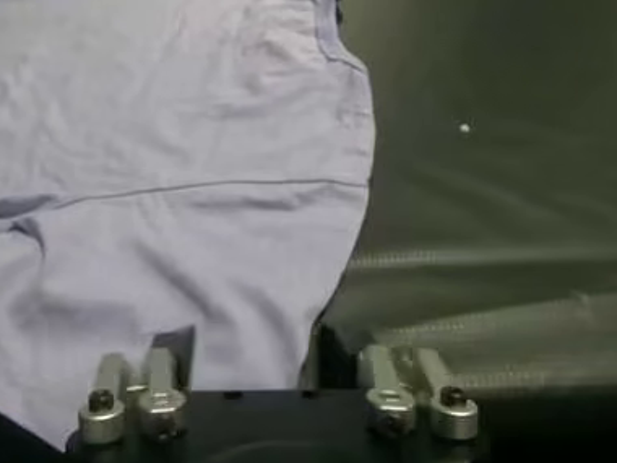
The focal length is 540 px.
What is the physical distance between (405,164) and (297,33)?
17.7cm

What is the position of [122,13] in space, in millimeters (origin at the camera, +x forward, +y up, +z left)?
(467, 201, 171)

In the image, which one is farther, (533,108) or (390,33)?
(390,33)

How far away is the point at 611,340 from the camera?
0.242m

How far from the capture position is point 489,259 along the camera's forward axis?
273 mm

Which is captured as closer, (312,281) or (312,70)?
(312,281)

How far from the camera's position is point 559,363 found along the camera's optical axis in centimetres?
23.5

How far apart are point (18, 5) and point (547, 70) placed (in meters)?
0.476

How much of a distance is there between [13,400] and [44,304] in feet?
0.158

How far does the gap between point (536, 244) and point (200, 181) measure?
179mm

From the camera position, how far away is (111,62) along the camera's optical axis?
1.335ft

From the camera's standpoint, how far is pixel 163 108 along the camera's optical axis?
361 millimetres

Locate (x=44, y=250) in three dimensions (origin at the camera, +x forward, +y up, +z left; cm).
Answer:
(26.6, -1.0, 13.9)

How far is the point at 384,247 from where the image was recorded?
278mm

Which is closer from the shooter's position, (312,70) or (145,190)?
(145,190)

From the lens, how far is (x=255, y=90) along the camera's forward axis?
1.228 ft

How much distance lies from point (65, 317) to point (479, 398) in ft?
0.603

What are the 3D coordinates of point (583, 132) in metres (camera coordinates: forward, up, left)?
(0.340, 0.059, -0.162)

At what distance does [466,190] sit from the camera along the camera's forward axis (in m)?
0.306

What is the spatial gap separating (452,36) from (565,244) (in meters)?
0.215

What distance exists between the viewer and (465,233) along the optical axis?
0.284 m

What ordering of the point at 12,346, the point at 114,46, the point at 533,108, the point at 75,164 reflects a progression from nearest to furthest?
the point at 12,346, the point at 75,164, the point at 533,108, the point at 114,46

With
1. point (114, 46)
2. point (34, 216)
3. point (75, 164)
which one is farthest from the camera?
point (114, 46)
